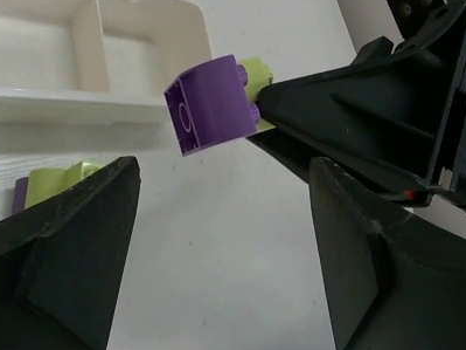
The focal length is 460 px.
Query: What distance is the purple-and-green brick @ (x=208, y=104) from the robot's fingertips in metres? Tell me briefly.
Result: The distance separating the purple-and-green brick @ (x=208, y=104) from the fingertips is 0.037 m.
